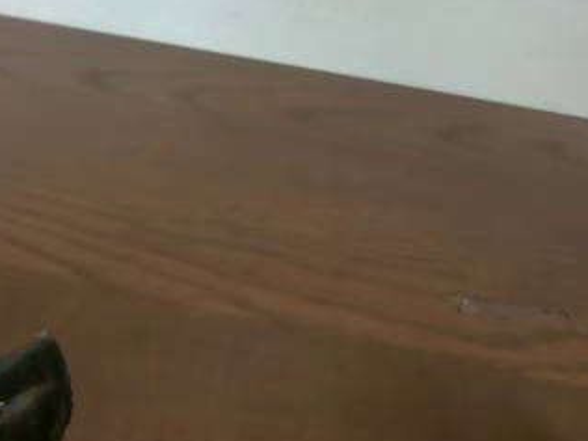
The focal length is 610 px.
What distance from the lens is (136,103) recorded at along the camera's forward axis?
0.536 metres

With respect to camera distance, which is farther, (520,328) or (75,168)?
(75,168)

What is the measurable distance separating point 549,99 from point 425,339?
0.357 meters

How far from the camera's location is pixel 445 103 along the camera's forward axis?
579 mm

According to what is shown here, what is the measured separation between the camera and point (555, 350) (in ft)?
1.073

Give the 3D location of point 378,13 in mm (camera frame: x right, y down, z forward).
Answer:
(83, -202, 573)

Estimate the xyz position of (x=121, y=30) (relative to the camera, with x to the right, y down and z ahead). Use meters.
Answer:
(-0.182, -0.203, 0.656)

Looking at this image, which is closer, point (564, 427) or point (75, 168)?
point (564, 427)

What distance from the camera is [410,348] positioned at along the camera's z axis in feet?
1.067

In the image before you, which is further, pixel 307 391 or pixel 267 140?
pixel 267 140

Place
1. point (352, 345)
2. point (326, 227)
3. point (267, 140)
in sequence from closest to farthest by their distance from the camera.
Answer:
point (352, 345) < point (326, 227) < point (267, 140)

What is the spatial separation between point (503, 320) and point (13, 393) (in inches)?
12.12

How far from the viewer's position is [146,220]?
40.5cm

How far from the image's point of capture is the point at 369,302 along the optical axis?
1.158 ft

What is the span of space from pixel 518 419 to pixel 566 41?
394 mm

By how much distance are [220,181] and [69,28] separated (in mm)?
340

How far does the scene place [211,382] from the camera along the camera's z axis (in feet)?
1.001

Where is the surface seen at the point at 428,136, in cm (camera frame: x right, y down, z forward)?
(12.0, -7.4, 52.2)

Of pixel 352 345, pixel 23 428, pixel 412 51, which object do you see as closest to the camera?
pixel 23 428

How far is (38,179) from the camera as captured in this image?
0.436 m

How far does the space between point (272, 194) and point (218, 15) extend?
0.270 meters

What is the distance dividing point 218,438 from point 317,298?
101mm

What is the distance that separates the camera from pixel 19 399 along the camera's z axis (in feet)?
0.271
